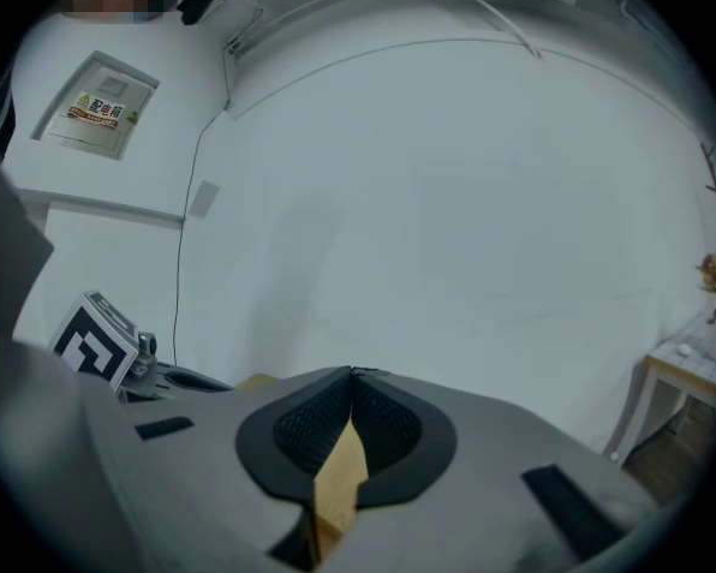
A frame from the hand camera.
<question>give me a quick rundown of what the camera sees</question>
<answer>Fisheye view of a mostly bare white room, with a grey gripper and its black jaws at the bottom and a light wood-coloured piece showing at the jaws. On the left there's an electrical panel up on the wall and a black-and-white marker cube lower down. A light table with some flowers is at the right edge.</answer>
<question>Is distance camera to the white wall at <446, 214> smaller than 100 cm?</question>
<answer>yes</answer>
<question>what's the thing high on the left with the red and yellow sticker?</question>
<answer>It's an electrical distribution box, labelled 配电箱.</answer>
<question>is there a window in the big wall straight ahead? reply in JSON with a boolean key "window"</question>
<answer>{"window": false}</answer>
